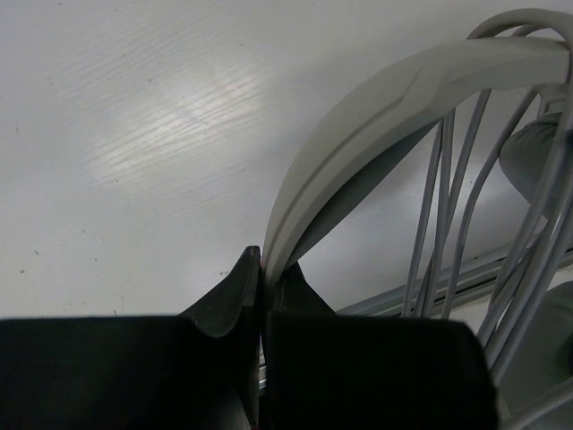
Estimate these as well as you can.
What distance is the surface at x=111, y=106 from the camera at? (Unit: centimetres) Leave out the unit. 28.6
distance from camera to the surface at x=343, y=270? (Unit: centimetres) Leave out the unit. 34.2
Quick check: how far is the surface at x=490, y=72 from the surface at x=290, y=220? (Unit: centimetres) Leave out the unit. 6.7
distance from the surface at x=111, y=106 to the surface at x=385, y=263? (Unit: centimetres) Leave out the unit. 28.1
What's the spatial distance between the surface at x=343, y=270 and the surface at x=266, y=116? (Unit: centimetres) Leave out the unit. 16.0
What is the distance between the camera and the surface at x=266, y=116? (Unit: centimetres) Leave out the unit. 29.3
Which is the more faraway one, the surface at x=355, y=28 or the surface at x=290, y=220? surface at x=355, y=28
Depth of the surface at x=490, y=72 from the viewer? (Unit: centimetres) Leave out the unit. 9.1
